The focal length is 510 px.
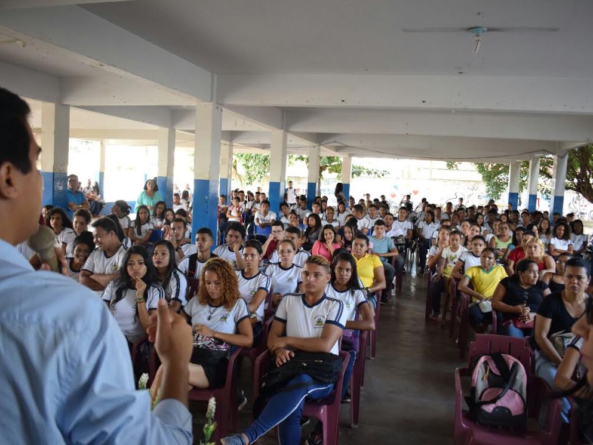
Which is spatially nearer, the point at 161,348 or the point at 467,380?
the point at 161,348

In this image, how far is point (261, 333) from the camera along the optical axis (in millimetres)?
3827

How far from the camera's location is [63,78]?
27.8 feet

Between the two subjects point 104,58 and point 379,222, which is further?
point 379,222

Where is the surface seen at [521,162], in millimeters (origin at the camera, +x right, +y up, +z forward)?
(8218, 2203, 18742)

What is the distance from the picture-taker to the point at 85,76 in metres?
8.21

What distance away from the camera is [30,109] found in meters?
0.81

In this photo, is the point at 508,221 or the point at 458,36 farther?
the point at 508,221

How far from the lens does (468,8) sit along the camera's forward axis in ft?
13.8

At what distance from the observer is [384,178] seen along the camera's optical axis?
1085 inches

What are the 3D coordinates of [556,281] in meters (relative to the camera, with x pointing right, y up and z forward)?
(2.46, -0.56, 4.87)

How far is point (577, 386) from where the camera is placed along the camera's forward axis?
1015 mm

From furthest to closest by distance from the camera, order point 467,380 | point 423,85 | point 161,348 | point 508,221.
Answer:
point 508,221
point 423,85
point 467,380
point 161,348

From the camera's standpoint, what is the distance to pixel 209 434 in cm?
164

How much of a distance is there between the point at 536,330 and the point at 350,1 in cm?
291

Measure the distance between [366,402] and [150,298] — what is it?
5.88ft

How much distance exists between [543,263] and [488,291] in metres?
1.16

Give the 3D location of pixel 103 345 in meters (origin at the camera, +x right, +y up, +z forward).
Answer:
(-0.27, -0.17, 0.70)

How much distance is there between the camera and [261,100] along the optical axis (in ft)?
24.6

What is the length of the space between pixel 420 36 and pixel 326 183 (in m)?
22.4

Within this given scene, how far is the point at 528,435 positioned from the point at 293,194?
12.7m

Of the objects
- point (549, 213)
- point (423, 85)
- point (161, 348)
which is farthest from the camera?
point (549, 213)

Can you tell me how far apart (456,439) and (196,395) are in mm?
1486
